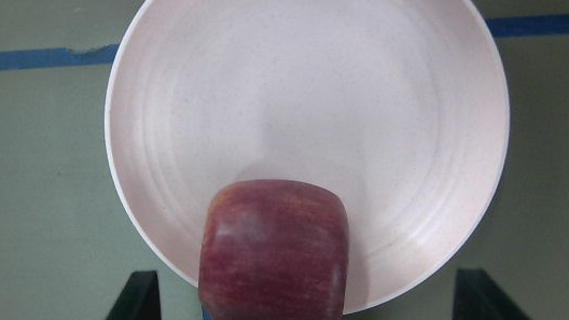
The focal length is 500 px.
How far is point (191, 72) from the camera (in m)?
0.25
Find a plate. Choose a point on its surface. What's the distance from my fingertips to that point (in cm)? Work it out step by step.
Where the fingertips would meet: at (306, 285), depth ≈ 15.9 cm
Plate: at (309, 52), depth ≈ 24.8 cm
Ahead = object depth - fingertip depth = 24.8 - 15.9 = 8.9 cm
Right of the fingertips ≈ 0.8 cm
Down from the fingertips ≈ -9.3 cm
Total distance = √(ahead² + right² + down²) = √(8.9² + 0.8² + (-9.3)²) = 12.9 cm
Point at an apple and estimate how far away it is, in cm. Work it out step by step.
Location: (276, 234)
Edges: (201, 252), (346, 264)
Apparent size = √((346 - 201)² + (264 - 252)²) = 145 px
True size ≈ 6.1 cm
Distance from the camera = focal length × true size / apparent size = 500 × 6.1 / 145 = 21.0 cm
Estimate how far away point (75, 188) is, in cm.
27.4
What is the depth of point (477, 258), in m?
0.28
